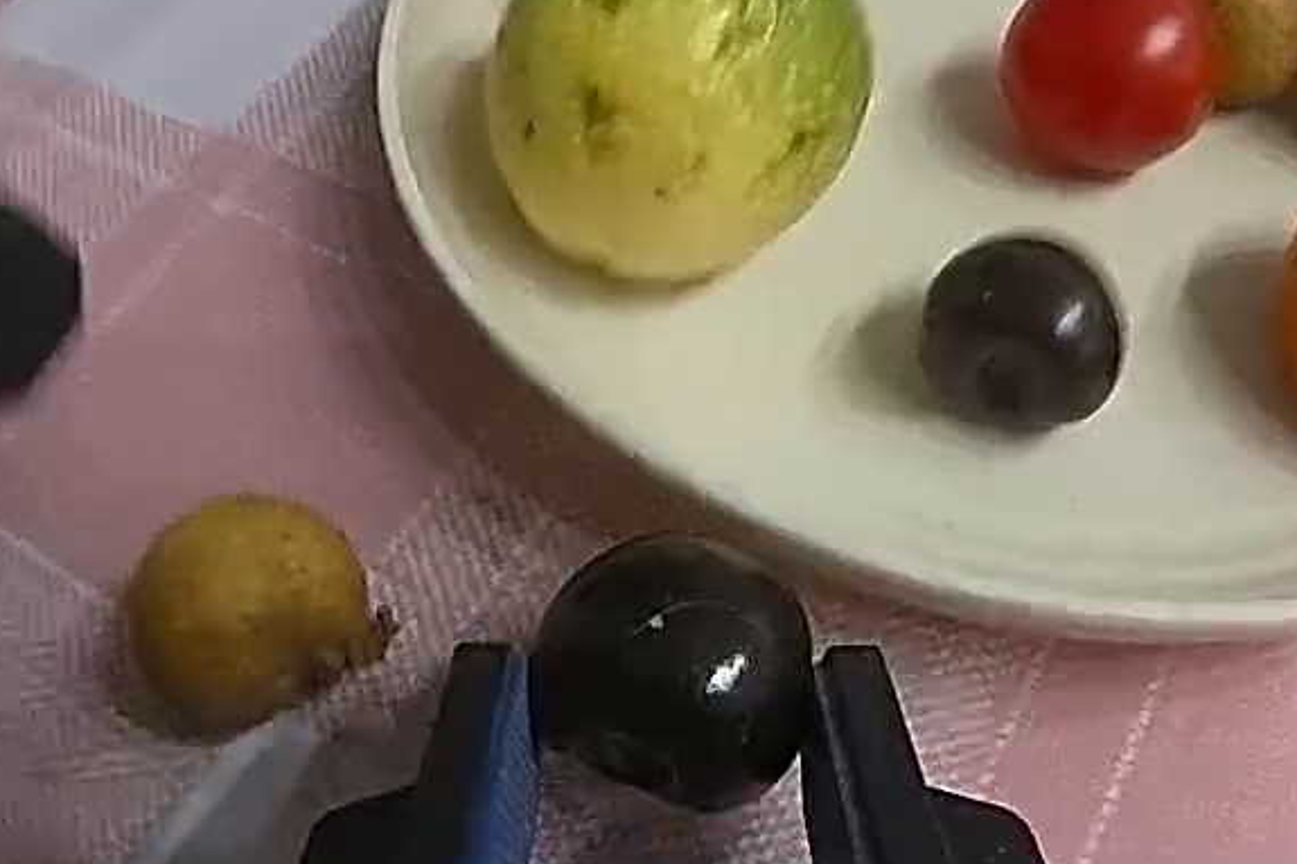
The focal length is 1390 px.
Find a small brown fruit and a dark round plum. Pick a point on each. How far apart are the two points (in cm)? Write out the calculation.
Small brown fruit: pixel (1248, 12), depth: about 19.1 cm
Dark round plum: pixel (673, 673), depth: about 11.8 cm
Difference in the image plane: about 11.9 cm
Depth difference = 19.1 - 11.8 = 7.3 cm
Distance = sqrt(difference in the image plane^2 + depth difference^2) = sqrt(11.9^2 + 7.3^2) = 14.0 cm
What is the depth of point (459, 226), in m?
0.172
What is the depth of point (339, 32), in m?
0.232
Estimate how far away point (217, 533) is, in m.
0.141
